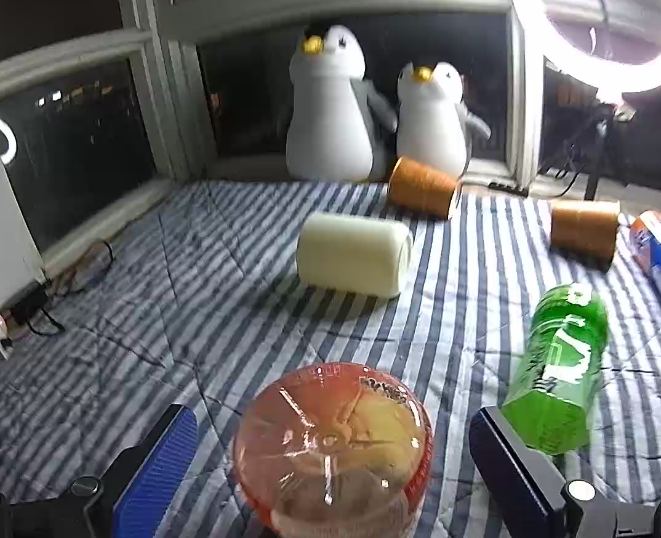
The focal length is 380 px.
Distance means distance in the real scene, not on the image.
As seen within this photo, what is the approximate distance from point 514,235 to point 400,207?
0.538 ft

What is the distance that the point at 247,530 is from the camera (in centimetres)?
18.8

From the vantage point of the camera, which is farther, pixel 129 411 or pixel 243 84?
pixel 243 84

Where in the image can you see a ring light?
[604, 4]

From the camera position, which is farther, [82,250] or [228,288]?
[82,250]

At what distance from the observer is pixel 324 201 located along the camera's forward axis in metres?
0.577

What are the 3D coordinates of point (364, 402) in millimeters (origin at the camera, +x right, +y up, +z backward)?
(15, -57, -155)

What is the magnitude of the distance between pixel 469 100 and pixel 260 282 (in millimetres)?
502

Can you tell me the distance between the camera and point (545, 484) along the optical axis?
0.222ft

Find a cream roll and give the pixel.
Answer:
(354,262)

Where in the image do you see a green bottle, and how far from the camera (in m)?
(560, 367), 0.198 m

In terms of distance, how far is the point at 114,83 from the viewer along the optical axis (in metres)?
0.657

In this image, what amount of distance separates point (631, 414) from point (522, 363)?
0.112 metres

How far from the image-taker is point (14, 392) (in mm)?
301

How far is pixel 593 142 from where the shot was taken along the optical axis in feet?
1.559

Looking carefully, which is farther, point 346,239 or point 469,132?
point 469,132

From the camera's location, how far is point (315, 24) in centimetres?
54.8

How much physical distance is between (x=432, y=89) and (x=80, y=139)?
0.661 metres

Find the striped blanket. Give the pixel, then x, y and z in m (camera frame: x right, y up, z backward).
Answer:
(219,309), at (-0.115, -0.041, -0.382)

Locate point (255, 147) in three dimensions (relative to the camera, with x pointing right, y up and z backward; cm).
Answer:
(-17.1, 28.2, -83.7)

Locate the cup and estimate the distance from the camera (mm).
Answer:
(333, 463), 131 mm

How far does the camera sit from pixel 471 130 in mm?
561
